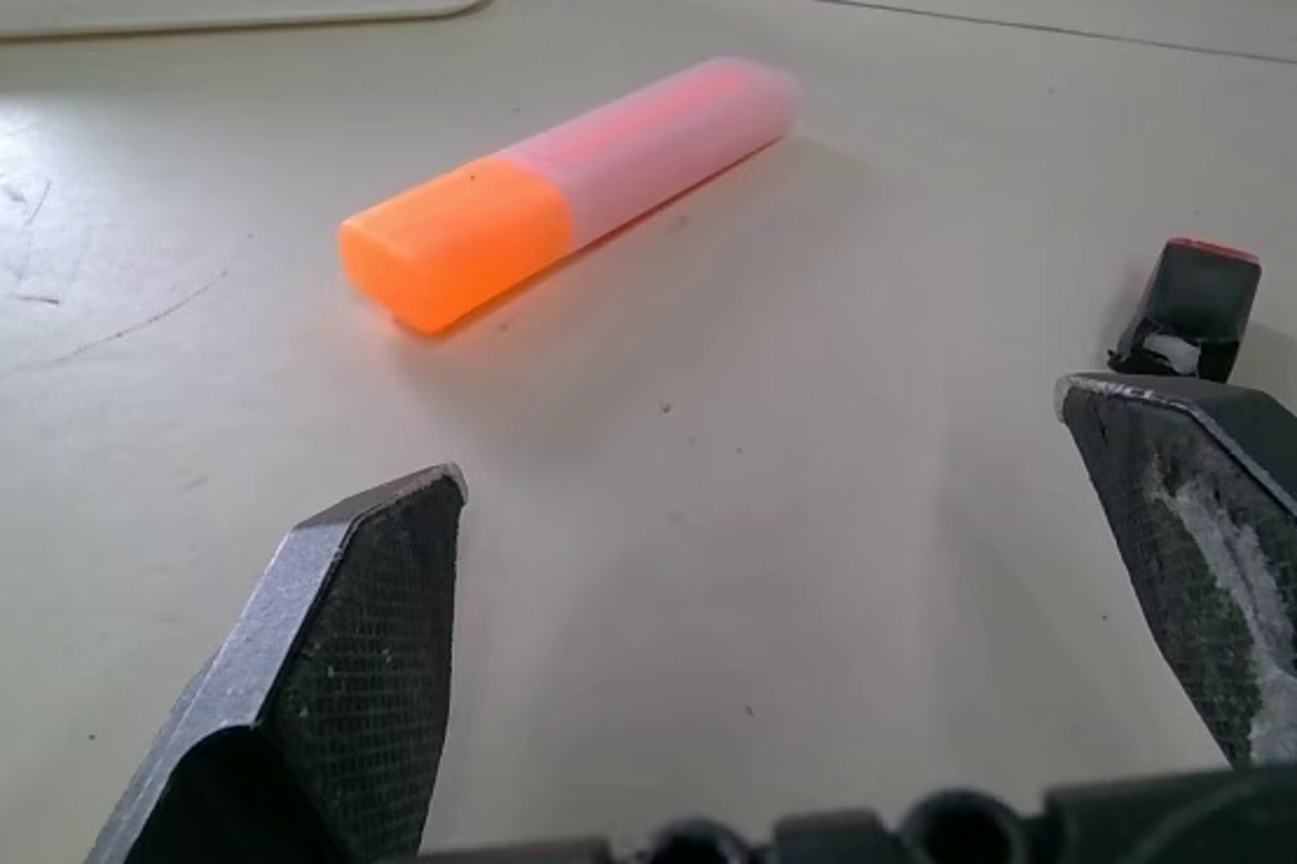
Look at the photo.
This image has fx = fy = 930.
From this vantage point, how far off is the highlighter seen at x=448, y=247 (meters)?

0.16 m

